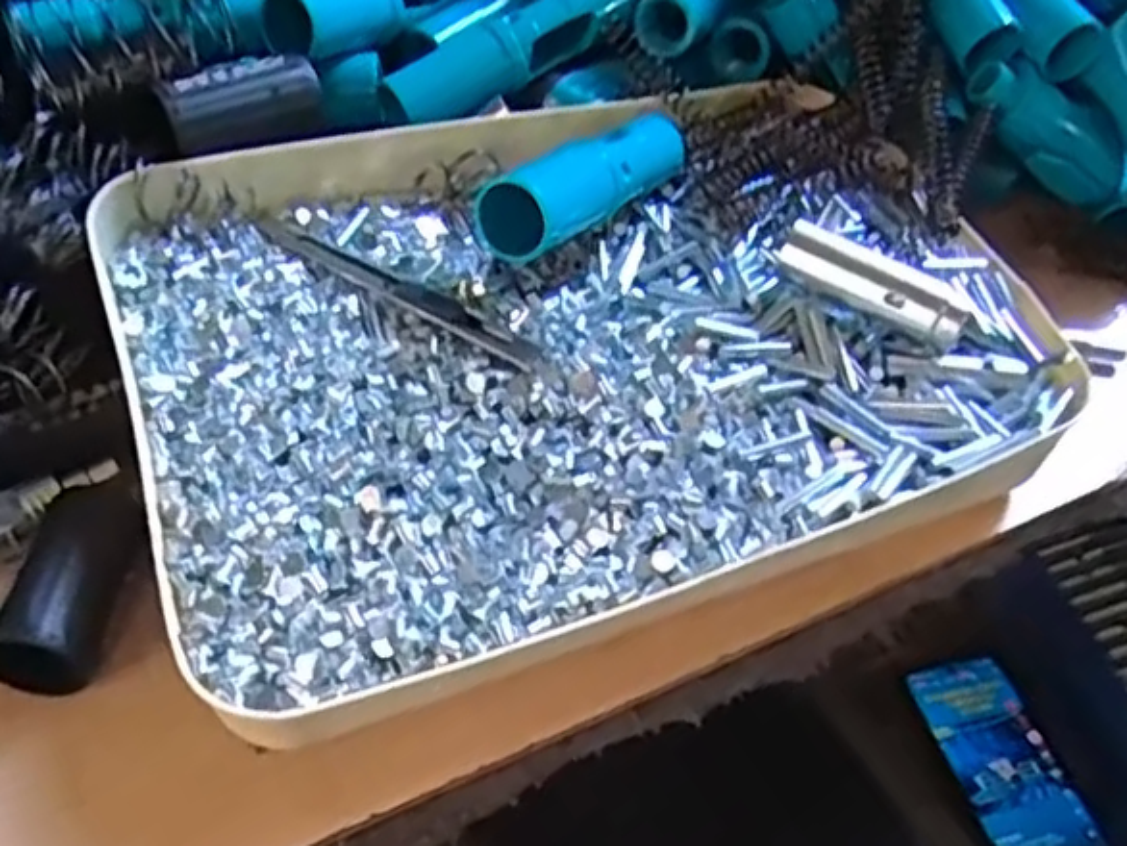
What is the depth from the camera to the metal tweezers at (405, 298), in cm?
39.0
